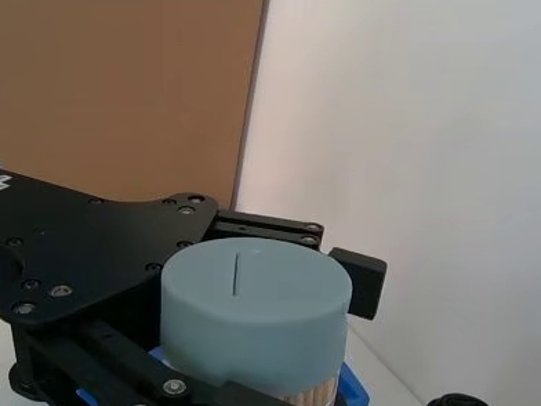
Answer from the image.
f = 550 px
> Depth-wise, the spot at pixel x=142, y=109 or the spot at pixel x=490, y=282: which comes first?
spot at pixel x=490, y=282
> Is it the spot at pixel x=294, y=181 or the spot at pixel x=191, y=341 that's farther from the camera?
spot at pixel x=294, y=181
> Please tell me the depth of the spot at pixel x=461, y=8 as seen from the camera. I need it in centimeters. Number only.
53.4
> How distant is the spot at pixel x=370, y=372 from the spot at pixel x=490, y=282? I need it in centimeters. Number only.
17.8
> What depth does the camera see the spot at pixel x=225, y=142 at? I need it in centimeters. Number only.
91.6
